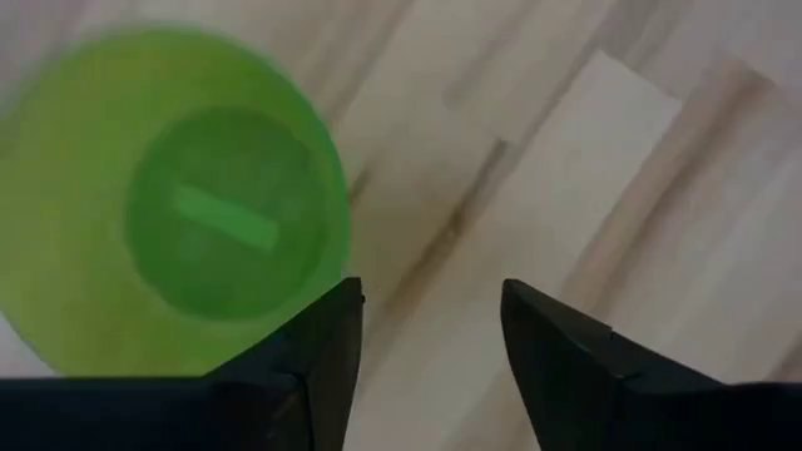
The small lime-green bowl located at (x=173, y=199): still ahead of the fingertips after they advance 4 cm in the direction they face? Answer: yes
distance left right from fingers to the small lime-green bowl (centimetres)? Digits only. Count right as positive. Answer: -10.0
